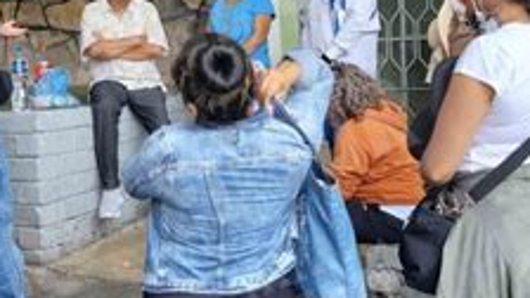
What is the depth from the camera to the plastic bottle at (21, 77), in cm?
506.1
